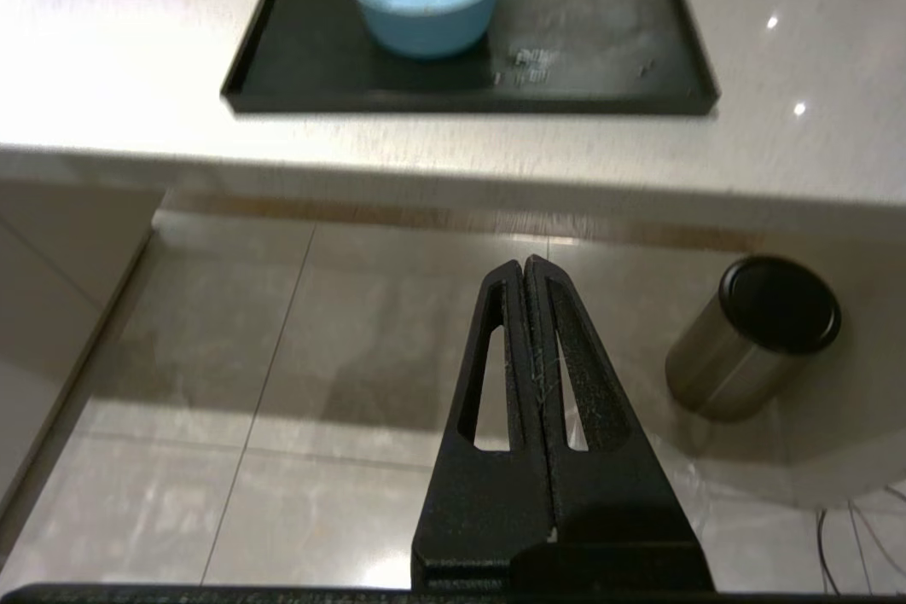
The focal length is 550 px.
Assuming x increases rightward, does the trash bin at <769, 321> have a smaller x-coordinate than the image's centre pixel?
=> No
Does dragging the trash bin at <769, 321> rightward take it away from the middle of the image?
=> Yes
